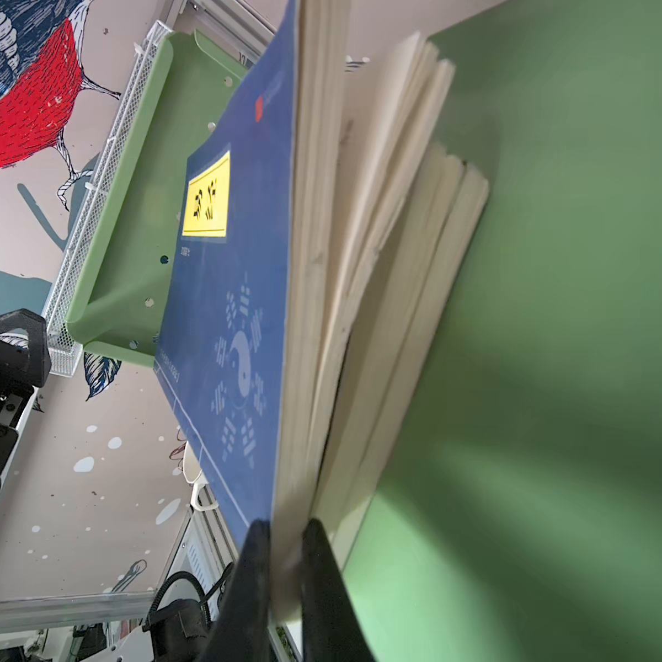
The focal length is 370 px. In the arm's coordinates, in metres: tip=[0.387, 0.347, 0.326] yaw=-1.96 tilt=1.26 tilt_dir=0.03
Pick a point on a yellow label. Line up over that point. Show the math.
Yellow label: at (212, 224)
Going straight down, the gripper lands at: (372, 544)
Gap right in the image ≈ -0.023 m
Gap up in the image ≈ 0.114 m
Image right, in the arm's axes = (cos(yaw), sin(yaw)) = (cos(-1.96), sin(-1.96)) = (-0.379, -0.925)
Image up, in the arm's axes = (-sin(yaw), cos(yaw)) = (0.925, -0.379)
Move = gap right · image right + gap up · image up = -0.023 · (-0.379, -0.925) + 0.114 · (0.925, -0.379) = (0.114, -0.022) m
Goal = tip + move = (0.387, 0.347) + (0.114, -0.022) = (0.501, 0.325) m
Distance to move = √(0.114² + (-0.022)²) = 0.116 m
Lined up already (within 0.02 m)? 0.116 ≥ 0.02, so no
